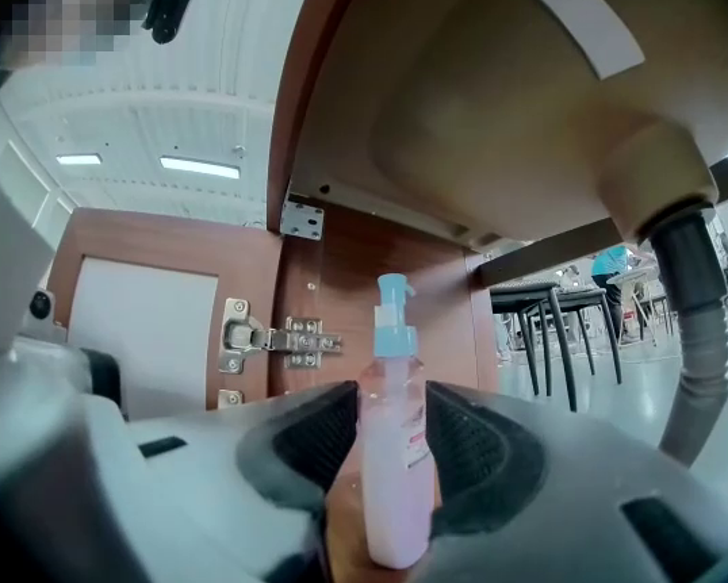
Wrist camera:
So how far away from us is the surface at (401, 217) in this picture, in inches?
That's 11.3in.
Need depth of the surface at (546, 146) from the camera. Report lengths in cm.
Roughly 6.9cm from the viewpoint.
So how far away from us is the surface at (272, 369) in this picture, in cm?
Maybe 18.6cm.
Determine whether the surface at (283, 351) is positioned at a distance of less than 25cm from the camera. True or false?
True
